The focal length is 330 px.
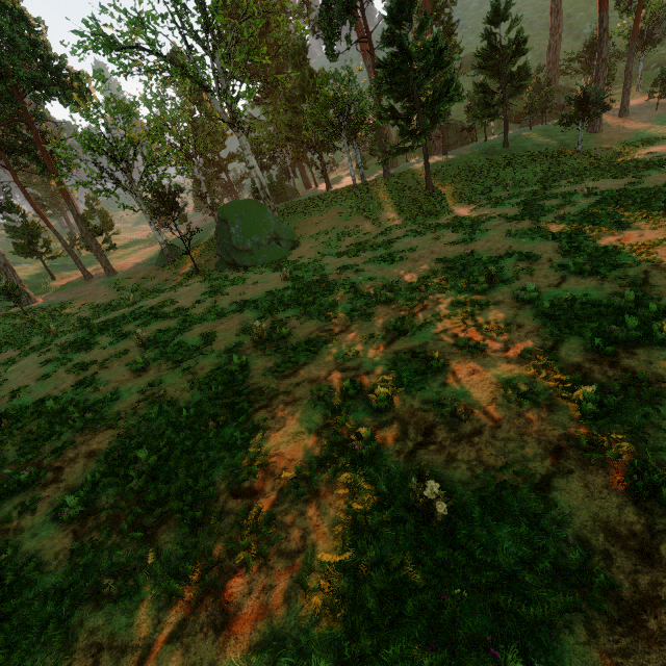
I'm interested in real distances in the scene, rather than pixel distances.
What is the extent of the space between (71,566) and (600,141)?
42607 mm

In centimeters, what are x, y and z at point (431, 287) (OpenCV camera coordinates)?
(419, -193, 1419)

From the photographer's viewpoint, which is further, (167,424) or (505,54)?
(505,54)

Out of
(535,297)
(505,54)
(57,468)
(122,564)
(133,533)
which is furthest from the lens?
(505,54)

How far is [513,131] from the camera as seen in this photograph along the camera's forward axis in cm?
4403

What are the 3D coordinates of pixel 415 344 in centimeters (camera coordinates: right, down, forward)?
(245, 35, 988)

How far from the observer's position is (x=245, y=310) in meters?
16.0

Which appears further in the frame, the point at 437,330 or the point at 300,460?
the point at 437,330

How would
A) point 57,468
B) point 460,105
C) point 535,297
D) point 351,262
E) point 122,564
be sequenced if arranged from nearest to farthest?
point 122,564 < point 57,468 < point 535,297 < point 351,262 < point 460,105

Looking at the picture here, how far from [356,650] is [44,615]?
16.3 feet

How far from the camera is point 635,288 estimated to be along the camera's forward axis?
959 cm

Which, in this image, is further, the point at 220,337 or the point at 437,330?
the point at 220,337

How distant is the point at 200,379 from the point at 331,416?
16.9 ft

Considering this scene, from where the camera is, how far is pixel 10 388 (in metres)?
14.1

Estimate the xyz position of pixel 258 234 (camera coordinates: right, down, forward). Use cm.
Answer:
(-603, -796, 2697)

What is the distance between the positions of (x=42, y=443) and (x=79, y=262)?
34.7 meters

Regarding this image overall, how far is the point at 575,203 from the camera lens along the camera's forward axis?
61.2 ft

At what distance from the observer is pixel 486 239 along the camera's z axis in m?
17.6

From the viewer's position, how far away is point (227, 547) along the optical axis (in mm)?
5504

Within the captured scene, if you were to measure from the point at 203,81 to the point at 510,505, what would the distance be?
31.3 meters

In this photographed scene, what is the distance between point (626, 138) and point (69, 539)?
42636mm

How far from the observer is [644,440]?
5.17 metres

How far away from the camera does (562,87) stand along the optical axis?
42.9 meters
